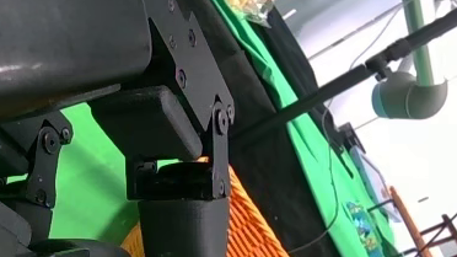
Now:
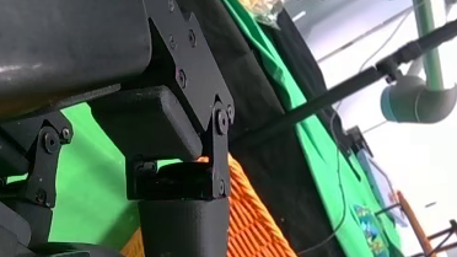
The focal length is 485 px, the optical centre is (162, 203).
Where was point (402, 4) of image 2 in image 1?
[391, 1]
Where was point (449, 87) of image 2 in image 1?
[439, 83]
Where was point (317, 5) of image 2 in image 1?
[307, 3]
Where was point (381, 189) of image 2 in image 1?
[374, 186]
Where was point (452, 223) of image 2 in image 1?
[444, 217]
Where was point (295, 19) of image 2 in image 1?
[285, 17]
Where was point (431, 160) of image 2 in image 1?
[423, 155]
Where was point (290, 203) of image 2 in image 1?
[283, 201]
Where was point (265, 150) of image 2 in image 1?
[258, 149]
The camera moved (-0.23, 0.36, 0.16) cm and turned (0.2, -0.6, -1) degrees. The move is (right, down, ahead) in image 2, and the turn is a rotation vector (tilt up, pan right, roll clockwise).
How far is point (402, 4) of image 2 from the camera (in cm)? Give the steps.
Match in image 1: (391, 1)
Lens distortion: small
Without the rotation = (391, 1) rotated by (-0.2, 0.6, 1) degrees = (400, 6)
Parallax in x = 400 - 402 = -2 px, too small to triangulate
Depth by eye ~ 166.0 cm
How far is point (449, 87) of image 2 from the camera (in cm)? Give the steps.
Match in image 1: (439, 83)
Lens distortion: small
Without the rotation = (439, 83) rotated by (-0.2, 0.6, 1) degrees = (448, 89)
Parallax in y = 89 - 87 = 2 px, too small to triangulate
Depth by eye ~ 131.2 cm
